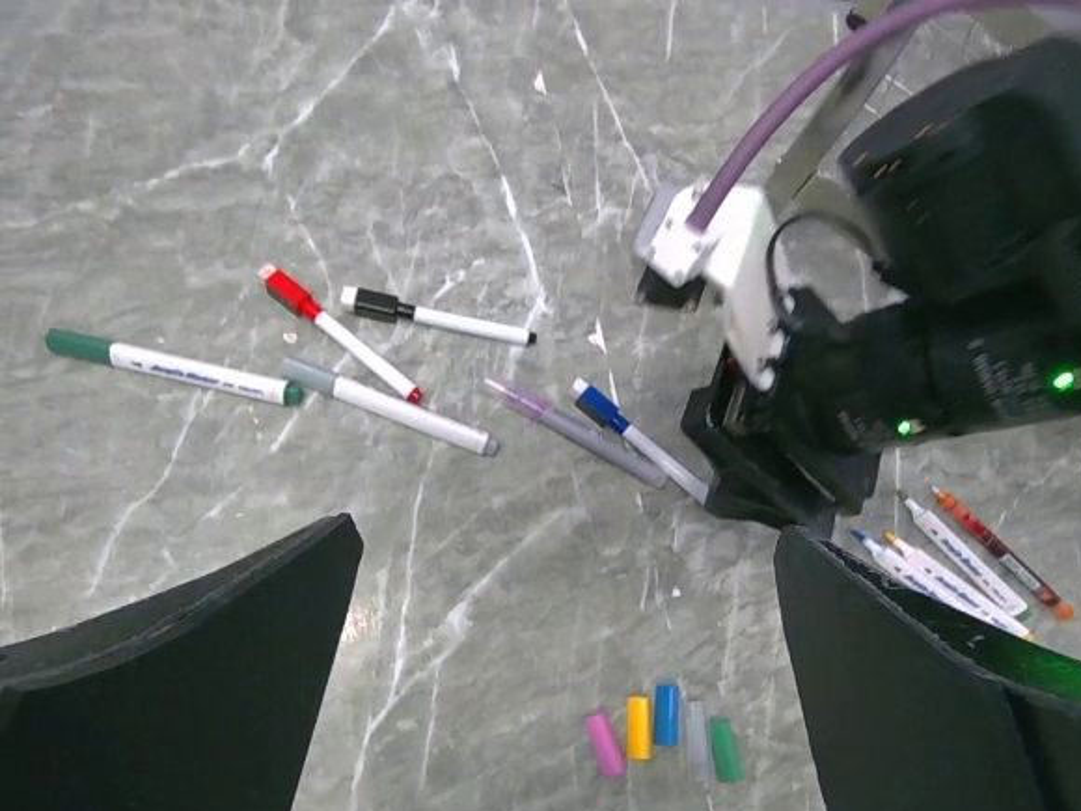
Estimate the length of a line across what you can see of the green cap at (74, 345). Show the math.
Physical size ≈ 3.2 cm
Opposite edges: (44, 337), (109, 354)
Size in the image = √((109 − 44)² + (354 − 337)²) = 67 px
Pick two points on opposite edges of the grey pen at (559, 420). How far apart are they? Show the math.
Physical size ≈ 11.8 cm
Opposite edges: (486, 380), (665, 479)
Size in the image = √((665 − 486)² + (479 − 380)²) = 205 px
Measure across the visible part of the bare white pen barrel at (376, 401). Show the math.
Physical size ≈ 12.2 cm
Opposite edges: (283, 365), (496, 449)
Size in the image = √((496 − 283)² + (449 − 365)²) = 229 px
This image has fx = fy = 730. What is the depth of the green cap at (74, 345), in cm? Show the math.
Depth = focal length × physical size / size in the image = 730 × 3.2 / 67 = 34.9 cm
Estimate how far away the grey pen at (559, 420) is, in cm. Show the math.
Depth = focal length × physical size / size in the image = 730 × 11.8 / 205 = 42.0 cm
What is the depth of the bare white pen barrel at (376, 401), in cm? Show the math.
Depth = focal length × physical size / size in the image = 730 × 12.2 / 229 = 38.9 cm
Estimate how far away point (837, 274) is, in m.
0.517
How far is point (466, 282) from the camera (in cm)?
43.9
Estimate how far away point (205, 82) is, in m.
0.438
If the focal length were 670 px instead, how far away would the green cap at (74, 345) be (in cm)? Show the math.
Depth = focal length × physical size / size in the image = 670 × 3.2 / 67 = 32.0 cm
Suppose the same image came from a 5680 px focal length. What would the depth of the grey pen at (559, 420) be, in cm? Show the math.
Depth = focal length × physical size / size in the image = 5680 × 11.8 / 205 = 326.9 cm
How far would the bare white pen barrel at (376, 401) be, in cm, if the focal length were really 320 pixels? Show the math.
Depth = focal length × physical size / size in the image = 320 × 12.2 / 229 = 17.0 cm
